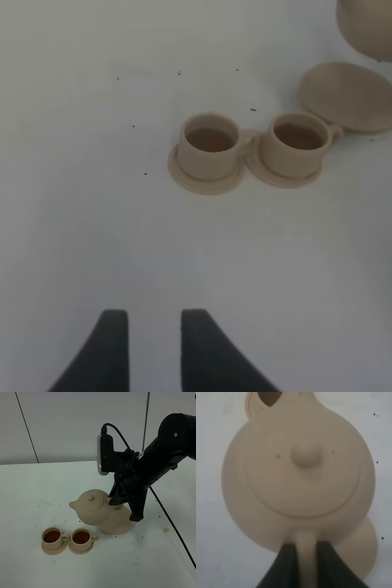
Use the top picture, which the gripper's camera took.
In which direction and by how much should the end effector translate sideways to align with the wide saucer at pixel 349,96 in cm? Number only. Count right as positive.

23.7

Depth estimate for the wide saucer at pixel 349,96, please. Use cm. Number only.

46.0

